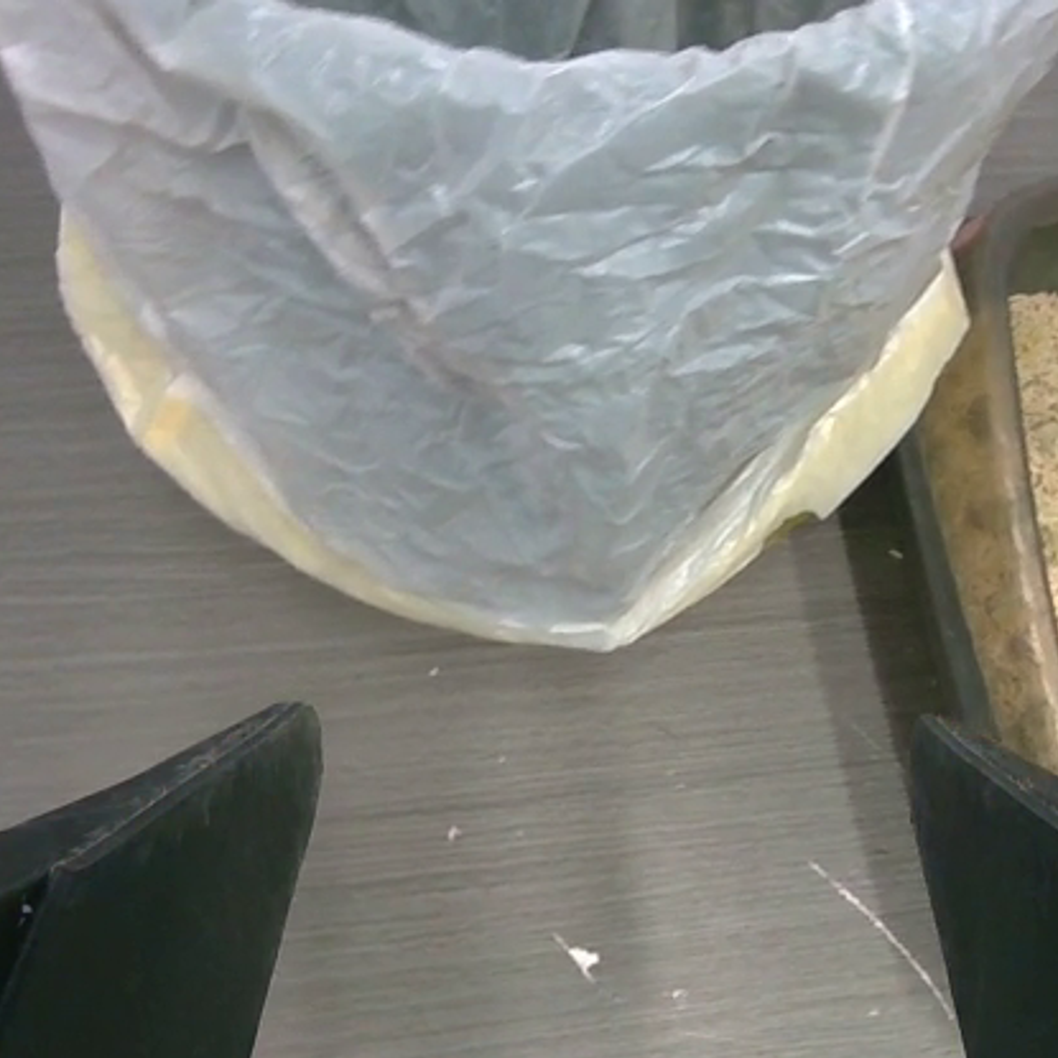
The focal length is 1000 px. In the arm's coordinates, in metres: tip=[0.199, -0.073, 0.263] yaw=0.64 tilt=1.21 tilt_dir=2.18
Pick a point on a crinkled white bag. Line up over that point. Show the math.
Crinkled white bag: at (508, 325)
Spot straight below the gripper: (557, 868)
Offset right in the picture ≈ -0.018 m
Offset up in the picture ≈ 0.078 m
Picture right, in the arm's axes = (cos(yaw), sin(yaw)) = (cos(0.64), sin(0.64)) = (0.802, 0.597)
Picture up, in the arm's axes = (-sin(yaw), cos(yaw)) = (-0.597, 0.802)
Move = offset right × picture right + offset up × picture up = -0.018 × (0.802, 0.597) + 0.078 × (-0.597, 0.802) = (-0.061, 0.052) m
Target = tip + move = (0.199, -0.073) + (-0.061, 0.052) = (0.138, -0.021) m
Length of the move = √((-0.061)² + 0.052²) = 0.080 m
Lined up before the move (within 0.02 m)? 0.080 ≥ 0.02, so no
